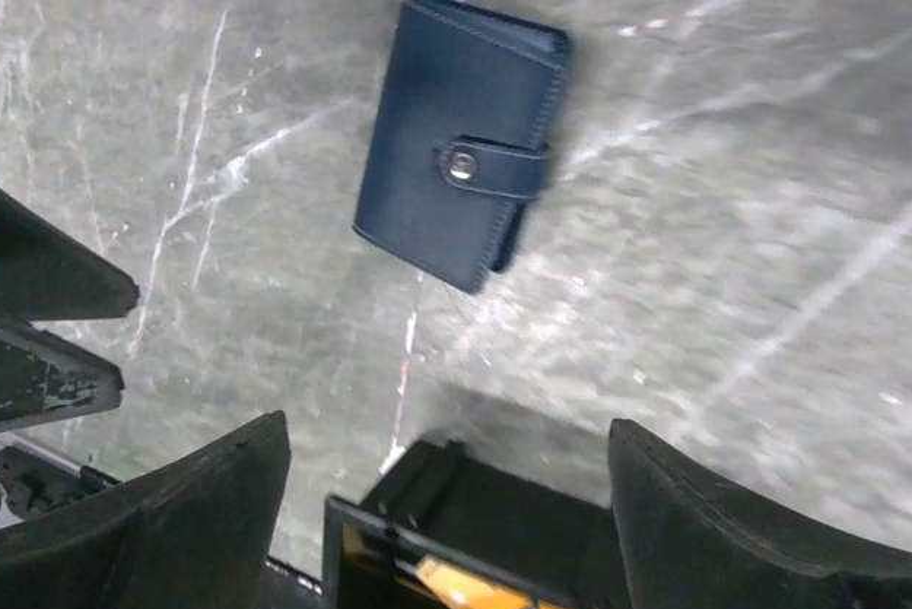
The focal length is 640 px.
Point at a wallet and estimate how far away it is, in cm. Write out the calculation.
Pixel: (456, 168)
Edge pixels: (373, 127), (546, 165)
Size in the image = √((546 - 373)² + (165 - 127)²) = 177 px
Physical size ≈ 7.8 cm
Depth = focal length · physical size / size in the image = 640 · 7.8 / 177 = 28.2 cm
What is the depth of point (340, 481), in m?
0.39
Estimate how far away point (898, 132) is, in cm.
22.1
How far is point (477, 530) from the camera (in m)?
0.29
